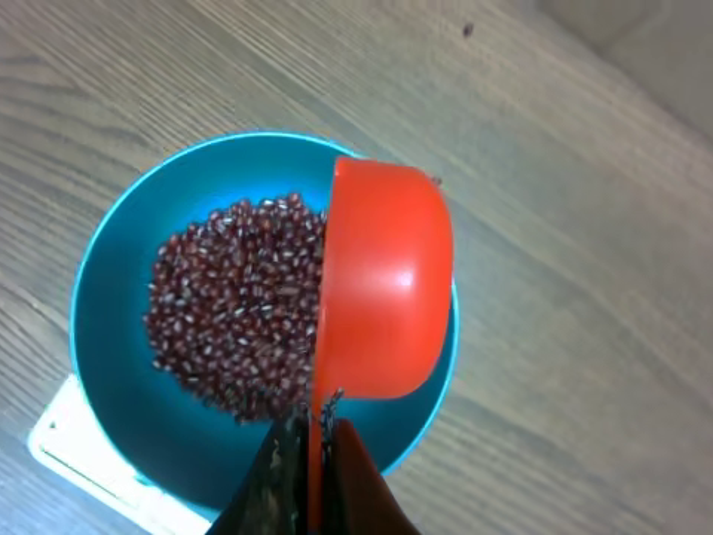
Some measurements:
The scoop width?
29 mm
